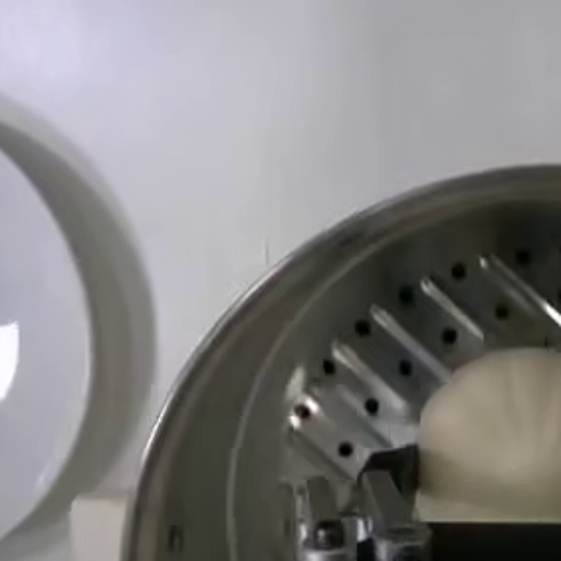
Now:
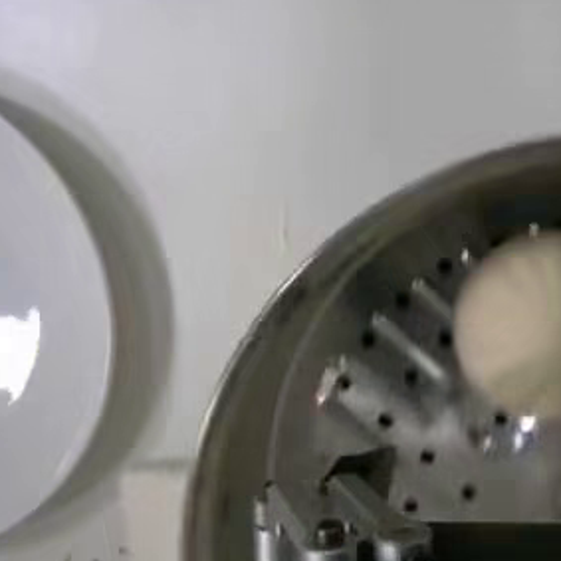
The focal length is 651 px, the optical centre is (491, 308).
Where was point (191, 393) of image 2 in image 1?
hidden
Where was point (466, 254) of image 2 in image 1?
[429, 286]
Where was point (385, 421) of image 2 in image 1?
[345, 450]
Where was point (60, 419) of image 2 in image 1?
[41, 437]
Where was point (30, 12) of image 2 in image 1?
[20, 36]
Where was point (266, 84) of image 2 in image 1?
[249, 106]
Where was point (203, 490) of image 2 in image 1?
[144, 523]
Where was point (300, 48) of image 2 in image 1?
[283, 71]
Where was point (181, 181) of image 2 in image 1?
[164, 202]
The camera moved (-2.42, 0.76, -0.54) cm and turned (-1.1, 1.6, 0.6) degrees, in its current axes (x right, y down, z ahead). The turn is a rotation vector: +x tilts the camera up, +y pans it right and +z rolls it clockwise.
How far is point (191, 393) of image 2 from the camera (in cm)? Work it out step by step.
Match in image 1: hidden, so can't triangulate
Estimated depth ~ 43.7 cm
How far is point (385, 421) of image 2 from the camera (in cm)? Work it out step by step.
Match in image 1: (345, 450)
Lens distortion: small
With the camera's turn undone = (345, 450) rotated by (1.1, -1.6, -0.6) degrees = (328, 439)
Shift in x = 328 - 385 = -57 px
Pixels from centre = 328 - 491 = -163 px
Depth = (focal length * move right - pixels from centre * move ahead) / shift = (651 * (-2.42) - (-163) * (-0.54)) / (-57) = (-1575.42 - 88.02) / (-57) = -1663.44 / (-57) = 29.2 cm
